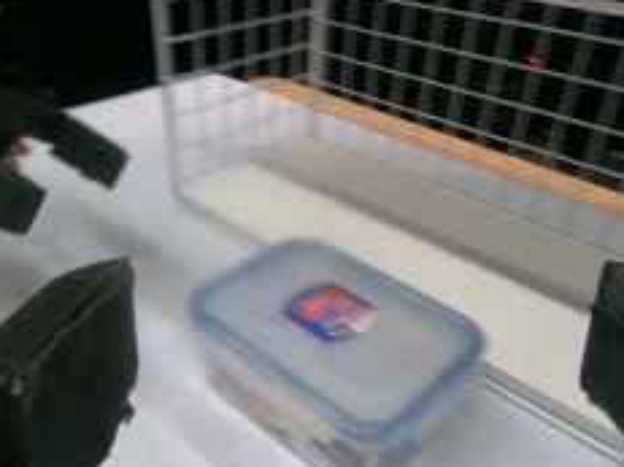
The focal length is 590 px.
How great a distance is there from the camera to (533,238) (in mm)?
409

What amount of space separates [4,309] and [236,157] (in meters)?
0.249

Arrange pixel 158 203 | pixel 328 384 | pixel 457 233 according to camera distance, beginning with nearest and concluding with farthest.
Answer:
pixel 328 384 < pixel 457 233 < pixel 158 203

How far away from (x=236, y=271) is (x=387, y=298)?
0.077 meters

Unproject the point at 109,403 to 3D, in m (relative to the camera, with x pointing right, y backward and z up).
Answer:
(-0.029, -0.081, -0.024)

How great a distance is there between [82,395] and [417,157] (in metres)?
0.446

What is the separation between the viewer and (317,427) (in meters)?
0.228

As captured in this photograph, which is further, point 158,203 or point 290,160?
point 290,160

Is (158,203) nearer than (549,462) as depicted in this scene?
No

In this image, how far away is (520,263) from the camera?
38.2 cm

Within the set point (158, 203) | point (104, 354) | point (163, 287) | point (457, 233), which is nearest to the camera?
point (104, 354)

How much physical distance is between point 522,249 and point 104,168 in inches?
10.64

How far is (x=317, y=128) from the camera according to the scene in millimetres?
541

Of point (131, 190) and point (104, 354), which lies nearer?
point (104, 354)

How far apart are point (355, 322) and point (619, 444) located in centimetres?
13.5

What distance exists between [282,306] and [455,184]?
0.250 meters

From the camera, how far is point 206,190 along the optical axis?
0.449 meters

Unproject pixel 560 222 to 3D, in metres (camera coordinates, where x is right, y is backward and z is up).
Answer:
(0.182, -0.433, 0.008)

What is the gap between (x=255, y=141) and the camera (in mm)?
564

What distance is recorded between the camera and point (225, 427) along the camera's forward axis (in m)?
0.274

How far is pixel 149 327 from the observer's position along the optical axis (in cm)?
33.2

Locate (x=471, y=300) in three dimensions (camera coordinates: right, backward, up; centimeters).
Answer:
(9.4, -34.6, -4.0)

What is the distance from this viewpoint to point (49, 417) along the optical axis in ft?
0.216
